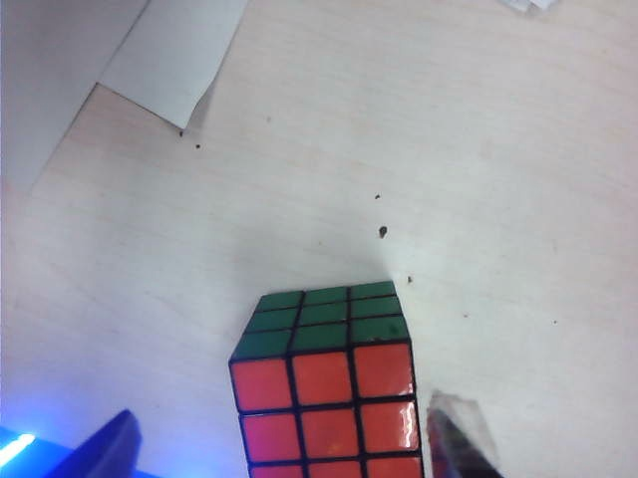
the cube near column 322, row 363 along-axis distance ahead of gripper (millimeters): 37
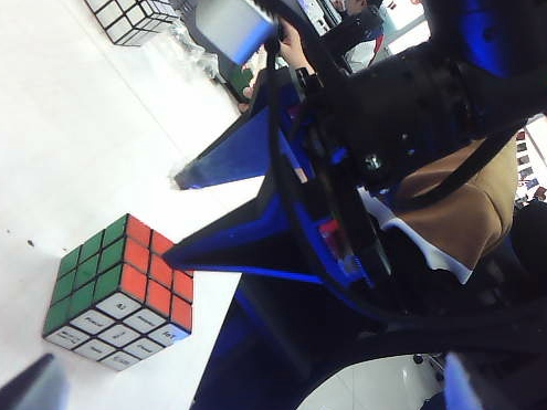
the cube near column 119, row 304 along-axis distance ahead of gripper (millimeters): 129
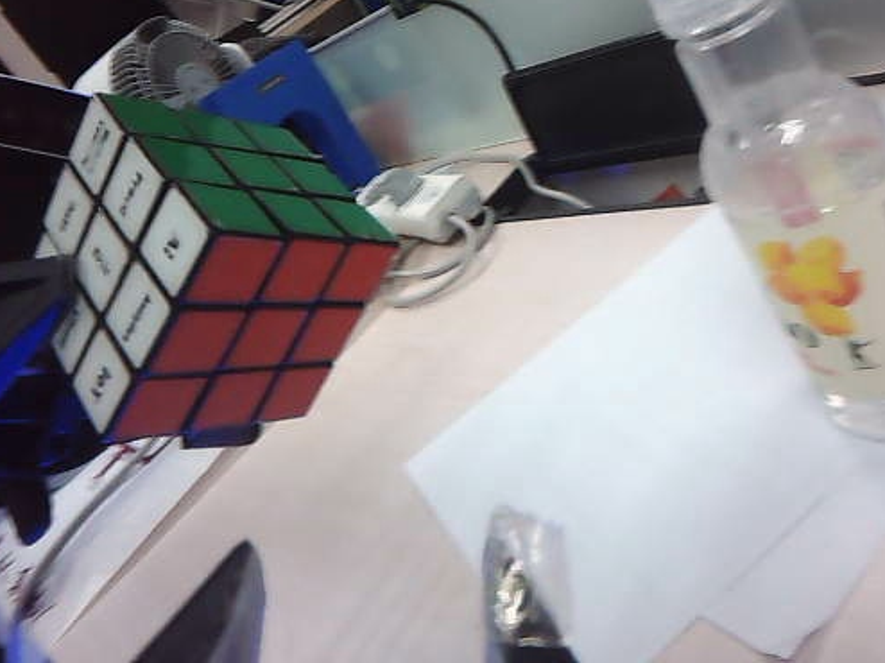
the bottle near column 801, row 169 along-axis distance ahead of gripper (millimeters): 186
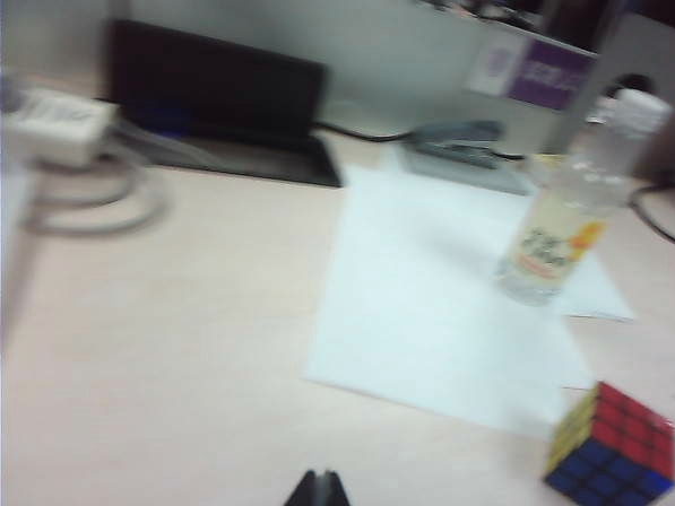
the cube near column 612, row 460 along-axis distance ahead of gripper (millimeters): 158
